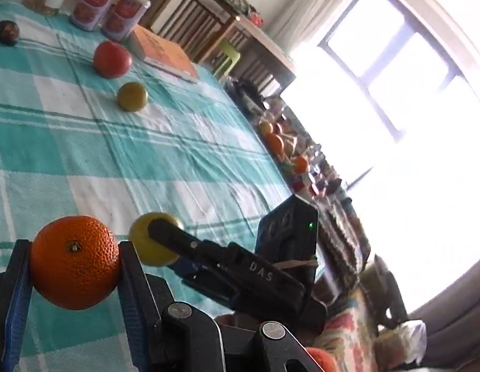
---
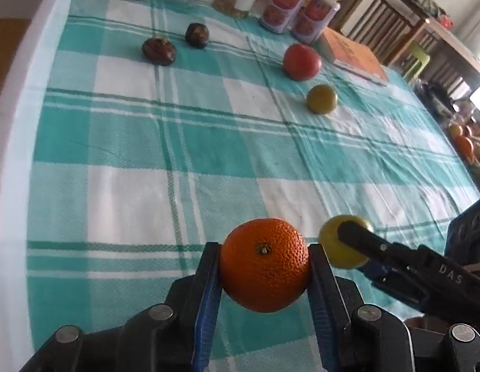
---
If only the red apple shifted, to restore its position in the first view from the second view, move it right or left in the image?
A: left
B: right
A
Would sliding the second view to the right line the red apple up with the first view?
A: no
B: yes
A
